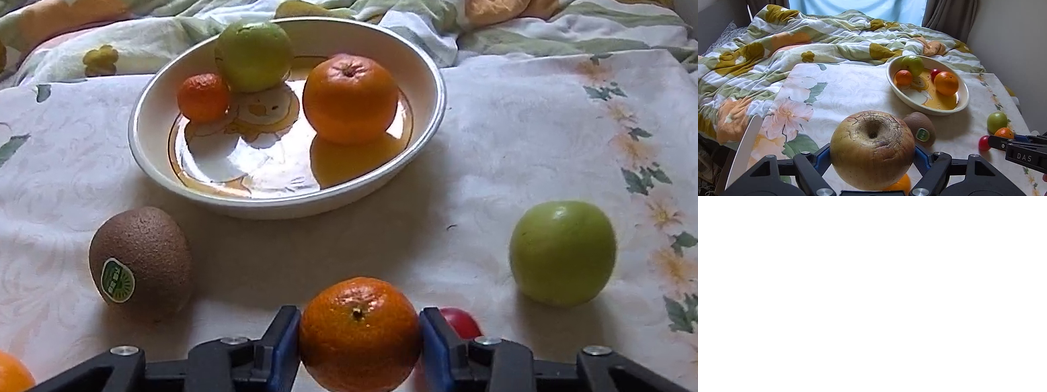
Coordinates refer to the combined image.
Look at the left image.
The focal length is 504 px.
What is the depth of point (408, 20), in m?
0.686
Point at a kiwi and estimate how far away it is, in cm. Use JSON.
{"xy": [142, 265], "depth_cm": 21.1}
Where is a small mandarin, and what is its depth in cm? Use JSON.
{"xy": [360, 336], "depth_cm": 11.6}
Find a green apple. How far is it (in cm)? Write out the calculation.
Position in the image: (252, 53)
Opposite edges: (215, 65), (293, 49)
Size in the image = √((293 − 215)² + (65 − 49)²) = 80 px
Physical size ≈ 5.4 cm
Distance from the camera = focal length × physical size ÷ size in the image = 504 × 5.4 ÷ 80 = 34.0 cm
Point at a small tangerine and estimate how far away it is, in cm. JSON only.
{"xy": [204, 96], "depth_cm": 30.9}
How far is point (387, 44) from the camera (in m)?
0.344
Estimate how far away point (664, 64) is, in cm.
35.7
